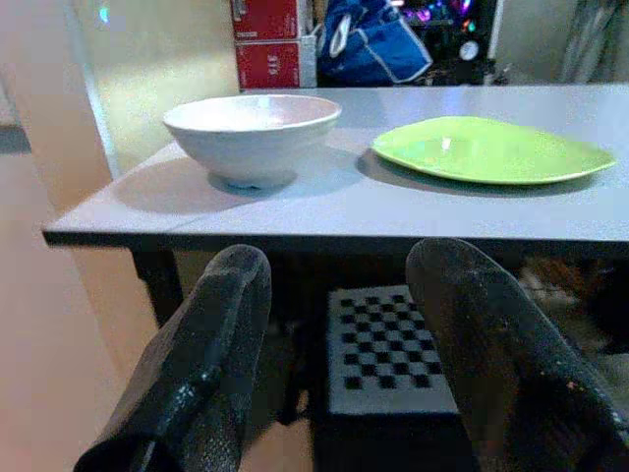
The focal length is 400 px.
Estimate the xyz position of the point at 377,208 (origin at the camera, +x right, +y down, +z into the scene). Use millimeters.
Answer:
(53, -19, 312)

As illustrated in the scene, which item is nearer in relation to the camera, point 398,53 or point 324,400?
point 324,400

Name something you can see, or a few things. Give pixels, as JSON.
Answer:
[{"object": "bowl", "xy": [250, 133]}]

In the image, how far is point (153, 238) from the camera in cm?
29.2

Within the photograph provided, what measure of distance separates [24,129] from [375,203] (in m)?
0.413

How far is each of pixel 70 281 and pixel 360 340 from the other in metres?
0.534

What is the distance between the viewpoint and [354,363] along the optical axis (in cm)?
76.5

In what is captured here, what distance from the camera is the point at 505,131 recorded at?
1.515 ft

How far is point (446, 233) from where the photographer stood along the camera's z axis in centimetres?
27.4

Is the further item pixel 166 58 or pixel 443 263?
pixel 166 58

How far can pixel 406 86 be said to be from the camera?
96.3 cm

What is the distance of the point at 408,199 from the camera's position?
32.8 centimetres

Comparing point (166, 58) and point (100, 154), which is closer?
point (100, 154)

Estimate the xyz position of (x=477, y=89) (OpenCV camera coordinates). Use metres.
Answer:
(0.331, -0.285, 0.781)

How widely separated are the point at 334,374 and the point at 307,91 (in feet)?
1.890

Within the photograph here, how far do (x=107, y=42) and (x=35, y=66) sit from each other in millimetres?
84

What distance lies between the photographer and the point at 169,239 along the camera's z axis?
0.291 meters

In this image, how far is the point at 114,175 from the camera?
1.558ft
